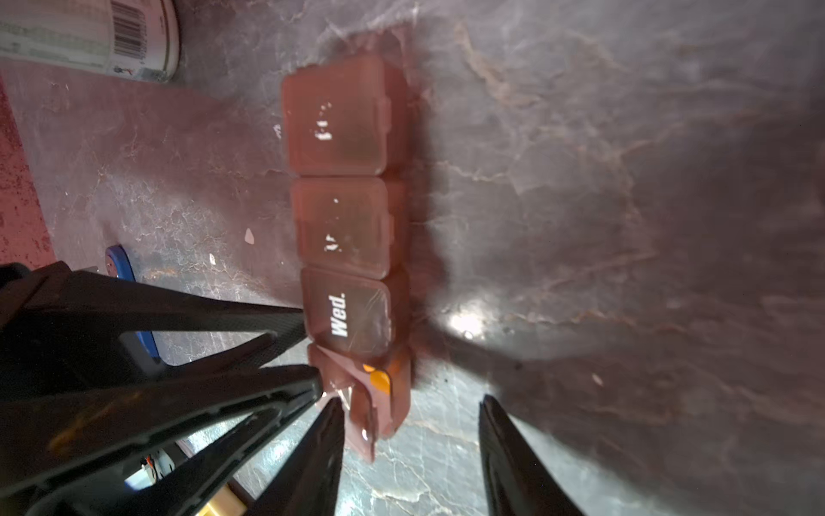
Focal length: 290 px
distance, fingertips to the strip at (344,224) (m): 0.061
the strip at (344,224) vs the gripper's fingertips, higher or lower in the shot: higher
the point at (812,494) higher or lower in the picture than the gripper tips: lower
